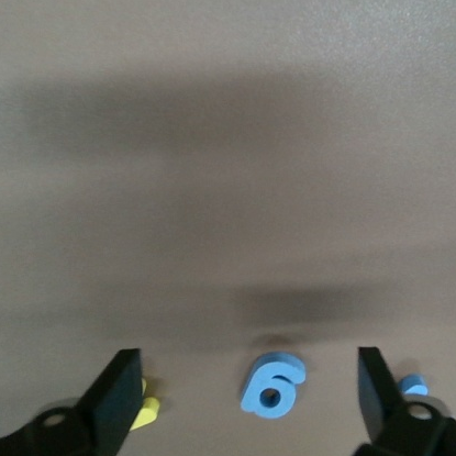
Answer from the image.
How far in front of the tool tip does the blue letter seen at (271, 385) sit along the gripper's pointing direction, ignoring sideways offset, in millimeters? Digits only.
30
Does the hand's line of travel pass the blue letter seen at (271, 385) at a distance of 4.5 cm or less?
yes
